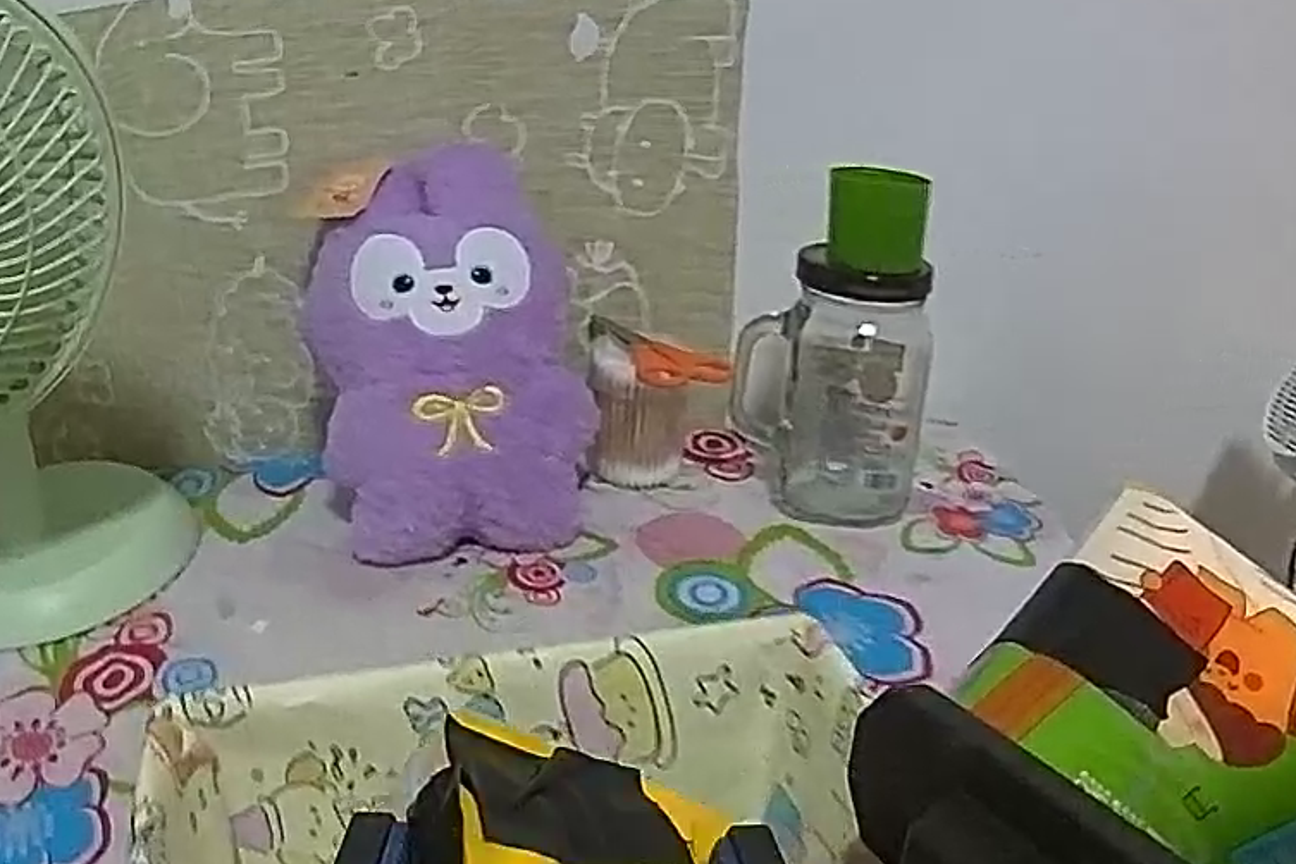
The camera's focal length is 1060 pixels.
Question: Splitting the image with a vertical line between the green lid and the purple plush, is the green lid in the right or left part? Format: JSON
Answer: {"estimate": "right"}

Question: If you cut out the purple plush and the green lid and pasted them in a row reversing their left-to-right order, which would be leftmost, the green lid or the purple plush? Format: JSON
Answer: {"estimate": "the green lid"}

